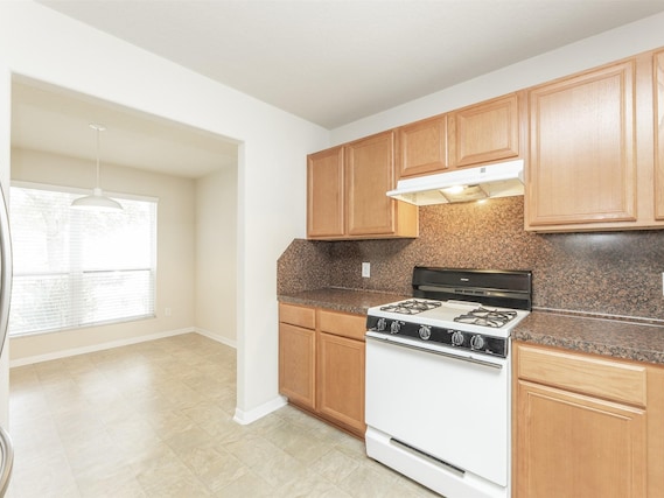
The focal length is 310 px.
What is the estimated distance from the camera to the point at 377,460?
76.1 inches

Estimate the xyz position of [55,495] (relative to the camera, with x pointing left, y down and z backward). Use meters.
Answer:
(1.50, 1.34, -1.75)

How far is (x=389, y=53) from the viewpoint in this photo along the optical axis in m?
1.90

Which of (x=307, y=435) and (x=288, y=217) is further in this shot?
(x=288, y=217)

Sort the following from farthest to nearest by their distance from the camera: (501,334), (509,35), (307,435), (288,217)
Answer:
(288,217) > (307,435) > (509,35) > (501,334)

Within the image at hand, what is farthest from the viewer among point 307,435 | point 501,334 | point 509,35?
point 307,435

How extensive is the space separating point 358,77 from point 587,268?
1886mm

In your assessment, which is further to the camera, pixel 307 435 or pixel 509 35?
pixel 307 435

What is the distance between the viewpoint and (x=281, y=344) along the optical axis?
2.65m

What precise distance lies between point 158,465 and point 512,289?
2.48m

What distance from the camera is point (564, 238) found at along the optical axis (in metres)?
1.84

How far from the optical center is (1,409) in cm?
145

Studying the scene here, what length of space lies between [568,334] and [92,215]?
5192mm

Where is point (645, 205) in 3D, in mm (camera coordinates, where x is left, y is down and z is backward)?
(-1437, -197, -1388)

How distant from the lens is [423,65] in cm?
203

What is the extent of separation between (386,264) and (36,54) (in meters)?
2.48

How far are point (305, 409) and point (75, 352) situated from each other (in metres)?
3.38

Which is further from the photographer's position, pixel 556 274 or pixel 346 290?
pixel 346 290

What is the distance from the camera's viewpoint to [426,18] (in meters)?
1.61

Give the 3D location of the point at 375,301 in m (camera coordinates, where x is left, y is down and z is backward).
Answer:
(-0.32, 0.39, -2.30)

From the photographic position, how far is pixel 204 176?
5.01 meters

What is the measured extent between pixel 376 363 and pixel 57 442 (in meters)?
2.27

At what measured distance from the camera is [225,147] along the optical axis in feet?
9.09
